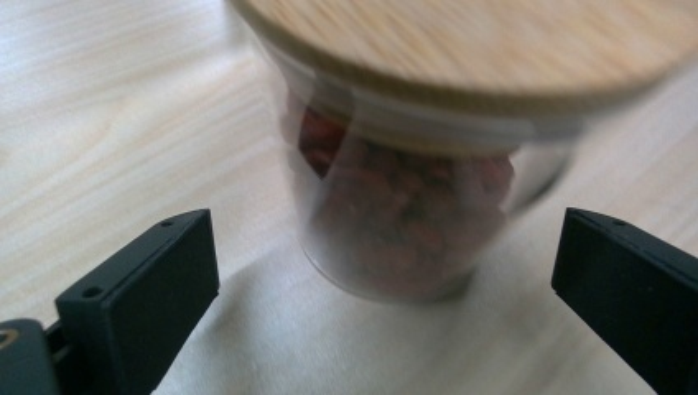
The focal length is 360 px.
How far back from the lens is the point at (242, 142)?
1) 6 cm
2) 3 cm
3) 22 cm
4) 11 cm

4

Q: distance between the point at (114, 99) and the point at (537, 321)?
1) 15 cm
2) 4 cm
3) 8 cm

1

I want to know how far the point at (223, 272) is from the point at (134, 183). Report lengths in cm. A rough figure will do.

4 cm

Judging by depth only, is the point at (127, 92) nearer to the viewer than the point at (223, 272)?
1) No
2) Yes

1

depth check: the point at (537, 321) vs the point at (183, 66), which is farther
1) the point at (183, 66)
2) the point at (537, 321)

1

